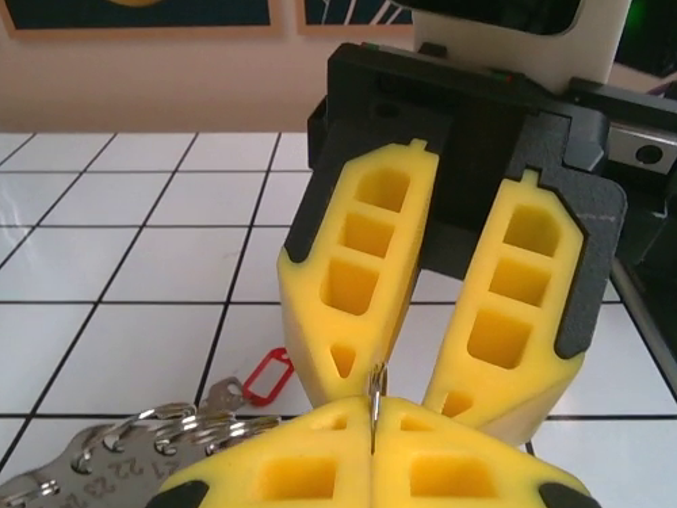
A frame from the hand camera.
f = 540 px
**Question:** If this image were shown on a transparent display and viewed from its front, is the red-tagged key at (257, 400) to the right or left of the tile at (646, 469)?
**Answer:** left

**Question:** If each half of the frame held a separate inventory, which half's inventory, right or left, would be missing the tile at (646, 469)?
**Answer:** left

